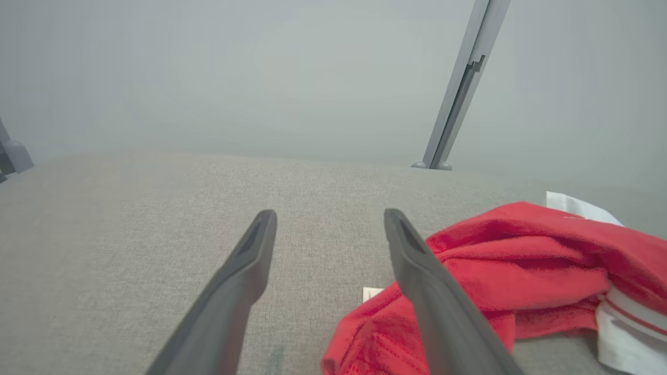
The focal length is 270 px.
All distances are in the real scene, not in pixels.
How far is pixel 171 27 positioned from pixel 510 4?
0.660 meters

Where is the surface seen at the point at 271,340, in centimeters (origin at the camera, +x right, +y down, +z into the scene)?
(-3.7, 9.2, 16.2)

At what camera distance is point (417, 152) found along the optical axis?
710 millimetres

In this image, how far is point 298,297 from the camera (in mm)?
188

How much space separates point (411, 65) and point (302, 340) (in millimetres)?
587

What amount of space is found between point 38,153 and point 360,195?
776 mm

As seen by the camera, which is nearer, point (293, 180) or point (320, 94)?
point (293, 180)

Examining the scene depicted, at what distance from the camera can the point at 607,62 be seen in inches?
23.95

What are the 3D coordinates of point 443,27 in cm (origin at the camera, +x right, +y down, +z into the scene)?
(22.2, -32.3, 55.7)

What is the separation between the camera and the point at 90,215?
9.44 inches

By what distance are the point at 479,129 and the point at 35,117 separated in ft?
3.328

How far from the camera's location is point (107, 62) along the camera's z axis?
0.528m

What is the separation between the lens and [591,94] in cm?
64.8

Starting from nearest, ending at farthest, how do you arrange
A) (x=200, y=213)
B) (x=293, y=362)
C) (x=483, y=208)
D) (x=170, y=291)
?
(x=293, y=362)
(x=170, y=291)
(x=200, y=213)
(x=483, y=208)

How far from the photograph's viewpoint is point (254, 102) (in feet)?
1.975

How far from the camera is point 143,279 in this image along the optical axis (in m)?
0.187

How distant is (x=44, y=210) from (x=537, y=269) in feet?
1.311

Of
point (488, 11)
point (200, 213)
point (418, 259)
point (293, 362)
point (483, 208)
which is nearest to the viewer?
point (418, 259)

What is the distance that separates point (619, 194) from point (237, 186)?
0.591m

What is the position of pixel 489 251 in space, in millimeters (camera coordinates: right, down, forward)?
(96, 40, 167)

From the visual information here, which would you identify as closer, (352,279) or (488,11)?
(352,279)

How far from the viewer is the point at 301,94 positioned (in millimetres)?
603

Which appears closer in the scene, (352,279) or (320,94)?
(352,279)
